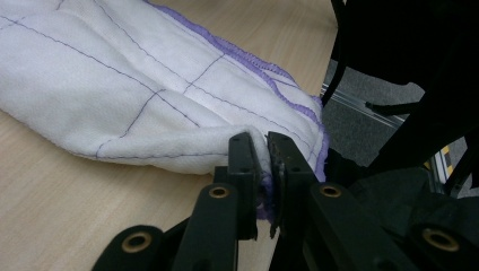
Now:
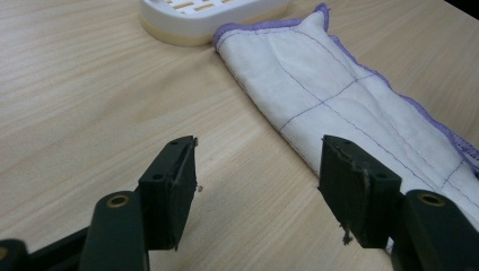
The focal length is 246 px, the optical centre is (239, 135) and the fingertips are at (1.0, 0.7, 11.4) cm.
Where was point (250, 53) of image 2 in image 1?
out of view
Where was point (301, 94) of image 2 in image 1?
out of view
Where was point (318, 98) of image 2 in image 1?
[9, 19]
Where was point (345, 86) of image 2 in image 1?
[61, 1]
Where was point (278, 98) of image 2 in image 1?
out of view
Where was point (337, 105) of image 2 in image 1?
[35, 22]
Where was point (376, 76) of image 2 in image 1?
out of view
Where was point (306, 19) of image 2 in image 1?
out of view
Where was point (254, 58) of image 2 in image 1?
out of view
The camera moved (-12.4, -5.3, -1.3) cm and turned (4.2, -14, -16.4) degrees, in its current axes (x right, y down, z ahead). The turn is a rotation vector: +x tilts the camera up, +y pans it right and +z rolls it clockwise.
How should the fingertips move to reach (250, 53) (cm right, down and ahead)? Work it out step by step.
Match in image 1: out of view, so can't triangulate
Depth ≈ 18.2 cm
Right of the camera = (x - centre x) × depth / focal length = (250 - 239) × 18.2 / 246 = 0.8 cm
Down from the camera = (y - centre y) × depth / focal length = (53 - 135) × 18.2 / 246 = -6.1 cm
From the fingertips = (right, down, depth) - fingertips = (0.8, -6.1, 18.2) - (1.0, 0.7, 11.4) = (-0.2, -6.8, 6.8) cm
Is that point where the fingertips would close? no
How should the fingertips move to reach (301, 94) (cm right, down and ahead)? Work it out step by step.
Match in image 1: out of view, so can't triangulate
Depth ≈ 17.7 cm
Right of the camera = (x - centre x) × depth / focal length = (301 - 239) × 17.7 / 246 = 4.5 cm
Down from the camera = (y - centre y) × depth / focal length = (94 - 135) × 17.7 / 246 = -2.9 cm
From the fingertips = (right, down, depth) - fingertips = (4.5, -2.9, 17.7) - (1.0, 0.7, 11.4) = (3.5, -3.6, 6.3) cm
Is that point where the fingertips would close? no
